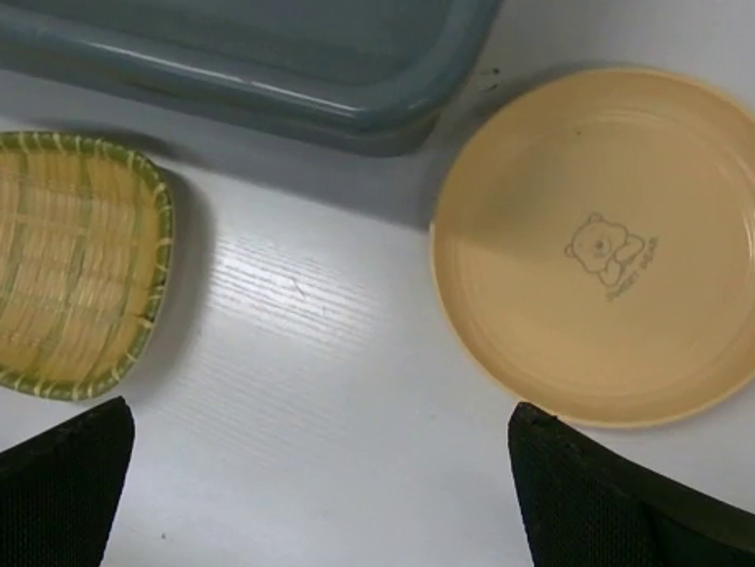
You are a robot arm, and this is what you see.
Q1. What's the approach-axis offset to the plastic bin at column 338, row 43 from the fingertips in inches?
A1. Around 12.5 inches to go.

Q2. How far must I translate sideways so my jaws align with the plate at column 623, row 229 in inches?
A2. I'd say 6.5 inches right.

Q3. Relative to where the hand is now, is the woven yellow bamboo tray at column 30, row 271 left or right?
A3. Left, that's it.

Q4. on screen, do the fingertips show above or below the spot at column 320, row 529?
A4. In the image, the fingertips are above the spot at column 320, row 529.

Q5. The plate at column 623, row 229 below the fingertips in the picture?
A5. No.

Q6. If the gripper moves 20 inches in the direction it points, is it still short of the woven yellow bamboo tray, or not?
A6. no

